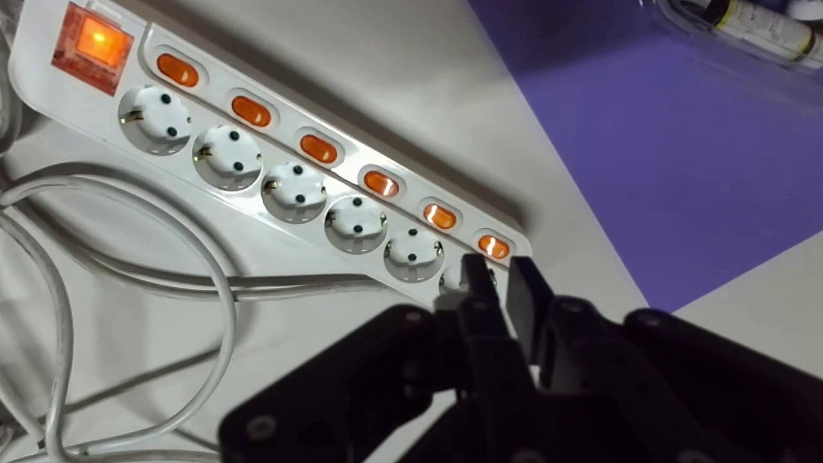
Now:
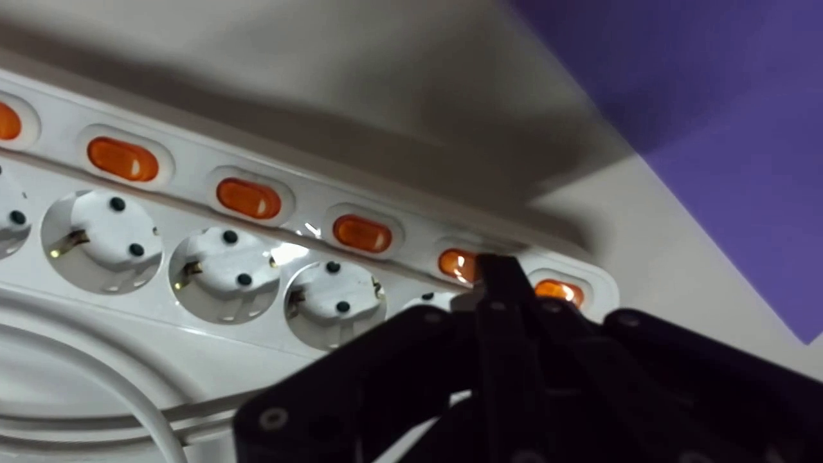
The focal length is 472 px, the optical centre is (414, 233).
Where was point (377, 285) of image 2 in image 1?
[383, 218]
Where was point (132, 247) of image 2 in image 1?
[236, 164]
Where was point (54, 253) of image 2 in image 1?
[195, 158]
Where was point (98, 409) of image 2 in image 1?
[179, 267]
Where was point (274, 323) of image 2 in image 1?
[317, 228]
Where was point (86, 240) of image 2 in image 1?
[210, 154]
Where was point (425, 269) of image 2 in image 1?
[415, 213]
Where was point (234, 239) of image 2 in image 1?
[300, 172]
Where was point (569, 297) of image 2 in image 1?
[500, 249]
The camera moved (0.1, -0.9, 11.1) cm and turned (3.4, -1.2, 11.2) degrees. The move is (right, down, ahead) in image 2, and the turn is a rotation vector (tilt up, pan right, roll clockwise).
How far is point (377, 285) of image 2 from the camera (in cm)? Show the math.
Match in image 1: (383, 218)
Lens distortion: small
Without the rotation = (383, 218) rotated by (-3.4, 1.2, -11.2) degrees = (393, 251)
Shift in y = 251 − 285 = -34 px
Pixels from centre = 251 − 233 = 18 px
Depth = (focal length × move down − pixels from centre × move ahead) / shift = (472 × (-0.9) − 18 × 11.1) / (-34) = (-424.8 − 199.8) / (-34) = -624.6 / (-34) = 18.4 cm
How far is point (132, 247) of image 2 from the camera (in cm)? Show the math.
Match in image 1: (236, 164)
Lens distortion: small
Without the rotation = (236, 164) rotated by (-3.4, 1.2, -11.2) degrees = (241, 227)
Shift in x = 241 − 132 = 109 px
Pixels from centre = 241 − 414 = -173 px
Depth = (focal length × move right − pixels from centre × move ahead) / shift = (472 × 0.1 − (-173) × 11.1) / 109 = (47.2 − (-1920.3)) / 109 = 1967.5 / 109 = 18.1 cm
